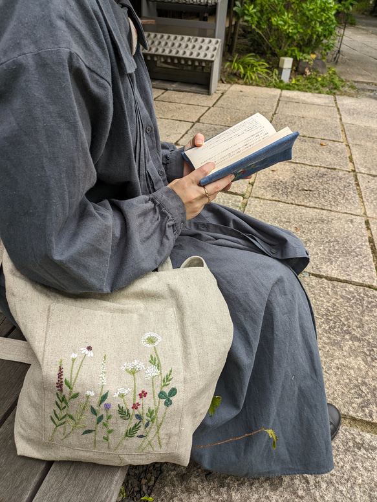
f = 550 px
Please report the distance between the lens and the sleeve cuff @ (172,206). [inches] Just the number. 29.3
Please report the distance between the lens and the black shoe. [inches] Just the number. 38.0
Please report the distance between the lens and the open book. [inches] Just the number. 31.6
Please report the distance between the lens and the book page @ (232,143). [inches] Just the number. 32.2
